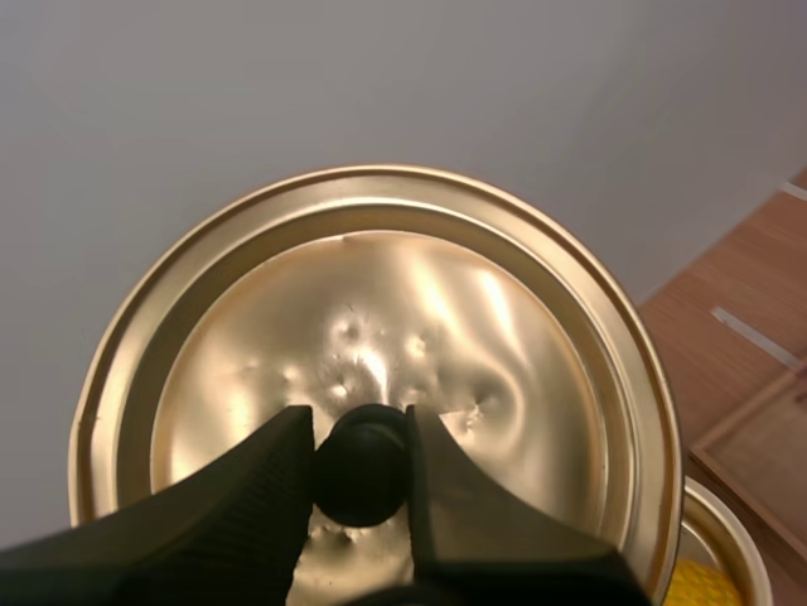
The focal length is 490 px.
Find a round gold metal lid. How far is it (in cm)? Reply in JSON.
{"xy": [399, 287], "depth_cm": 14.9}
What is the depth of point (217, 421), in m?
0.146
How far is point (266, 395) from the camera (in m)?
0.146
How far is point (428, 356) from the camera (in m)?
0.145
